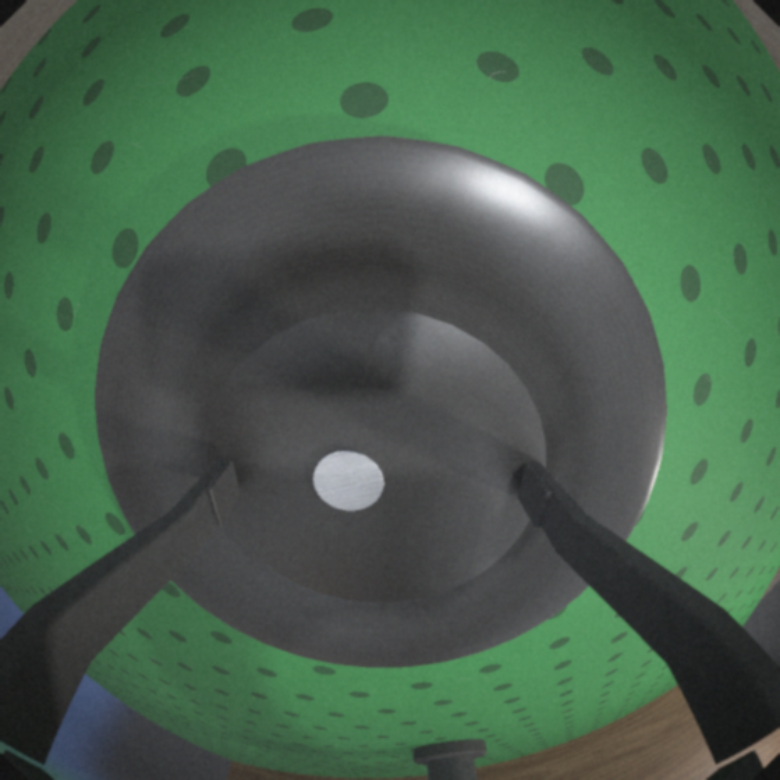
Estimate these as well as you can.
**Question:** In this image, is the point at <619, 194> less than 8 cm from the tips of the fingers?
**Answer:** Nope

**Question:** In this image, is the point at <68, 528> less than 40 cm from the tips of the fingers?
**Answer:** Yep

**Question:** In this image, is the plate at pixel <394, 364> less than 9 cm from the tips of the fingers?
**Answer:** Yep

**Question:** In this image, is the point at <357, 135> less than 20 cm from the tips of the fingers?
**Answer:** Yep

**Question:** Which way should you move, and how far in each direction, so you point directly at the coin at pixel <348, 479>?
**Answer:** Left: 0.9 cm, then up: 0.2 cm

**Question:** Depth to the coin at pixel <348, 479>, please.
**Answer:** ~10.0 cm

